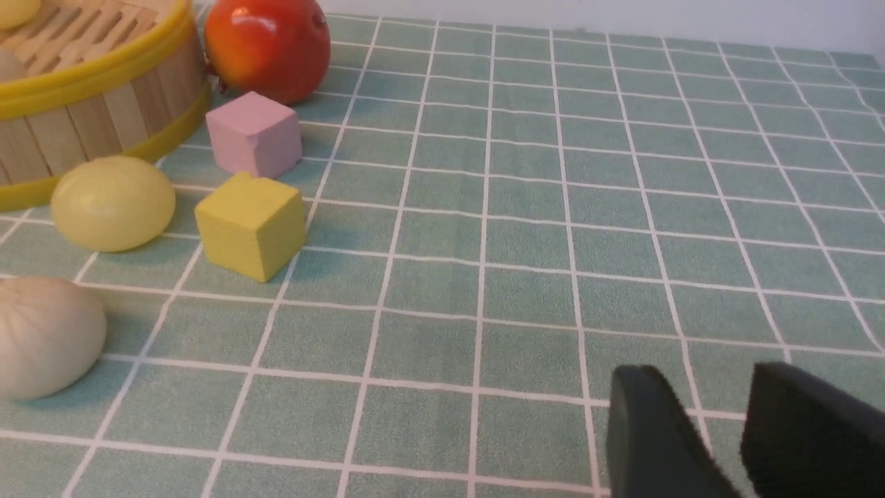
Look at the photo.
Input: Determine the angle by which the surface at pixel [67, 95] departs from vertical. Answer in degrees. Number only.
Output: 3
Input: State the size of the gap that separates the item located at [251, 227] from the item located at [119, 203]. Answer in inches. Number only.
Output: 1
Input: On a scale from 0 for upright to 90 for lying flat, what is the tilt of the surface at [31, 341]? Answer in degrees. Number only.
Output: 42
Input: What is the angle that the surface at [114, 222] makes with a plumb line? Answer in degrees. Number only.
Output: 19
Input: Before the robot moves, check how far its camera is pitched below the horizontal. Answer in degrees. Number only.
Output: 43
